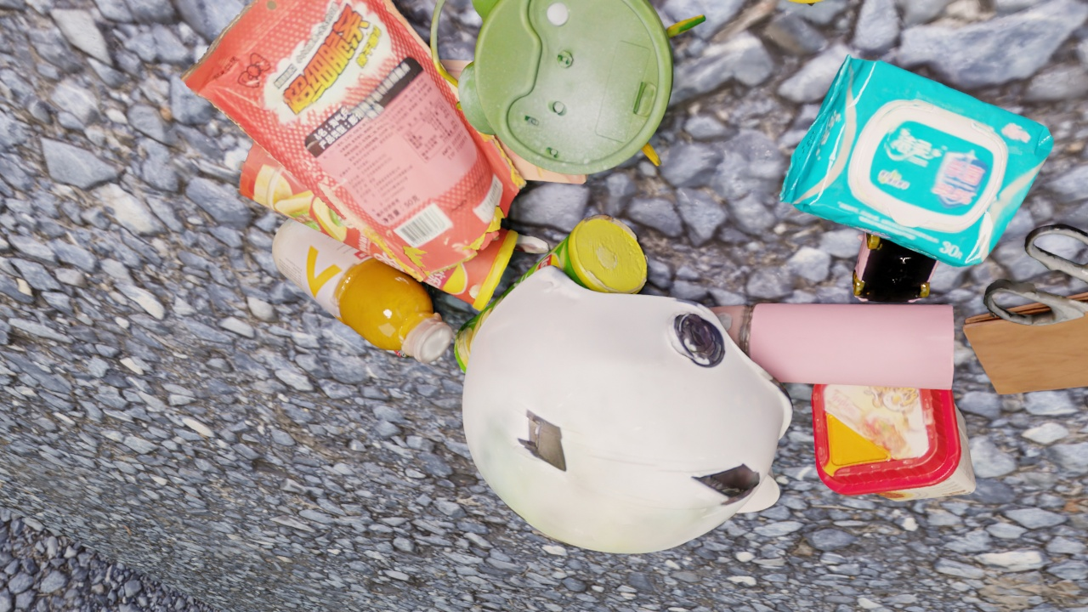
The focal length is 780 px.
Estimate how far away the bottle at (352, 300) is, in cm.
66.3
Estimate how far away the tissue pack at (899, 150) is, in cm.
46.5
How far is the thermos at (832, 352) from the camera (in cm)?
62.5
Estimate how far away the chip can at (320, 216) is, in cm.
62.5
